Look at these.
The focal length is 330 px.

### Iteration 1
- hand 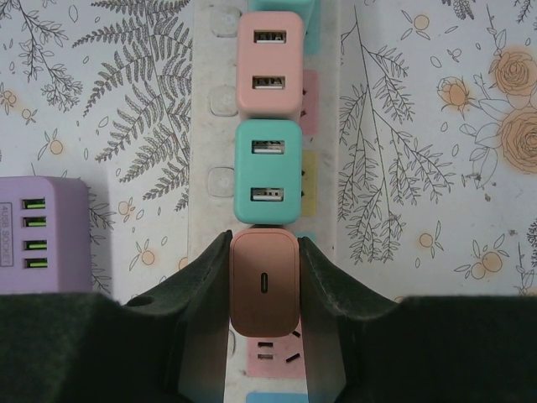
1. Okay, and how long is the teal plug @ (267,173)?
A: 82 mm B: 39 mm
B
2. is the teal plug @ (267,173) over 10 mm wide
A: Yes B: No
A

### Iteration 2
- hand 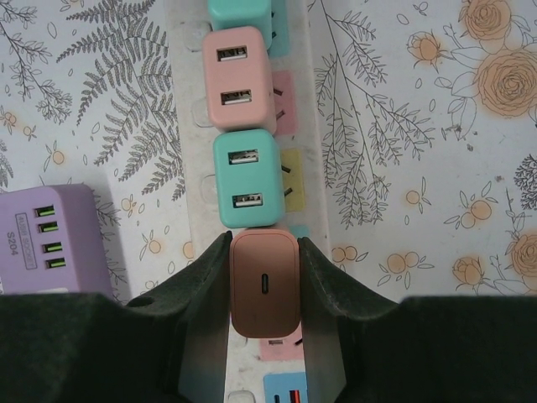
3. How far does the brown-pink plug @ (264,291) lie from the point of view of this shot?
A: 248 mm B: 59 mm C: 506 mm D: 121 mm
D
